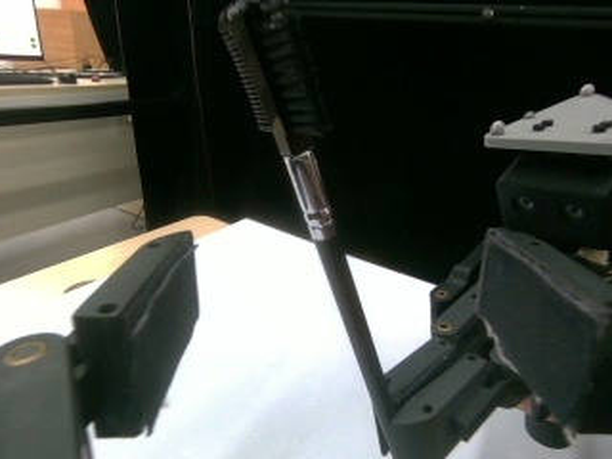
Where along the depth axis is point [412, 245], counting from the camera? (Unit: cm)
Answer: 123.4 centimetres
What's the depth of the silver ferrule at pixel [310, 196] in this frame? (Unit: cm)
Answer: 8.9 centimetres
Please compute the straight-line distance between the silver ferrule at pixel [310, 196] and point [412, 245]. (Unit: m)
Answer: 1.188 metres
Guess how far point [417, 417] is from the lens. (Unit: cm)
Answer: 12.3 centimetres
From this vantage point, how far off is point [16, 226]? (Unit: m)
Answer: 1.419 metres
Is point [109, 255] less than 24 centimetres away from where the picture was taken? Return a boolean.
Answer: false
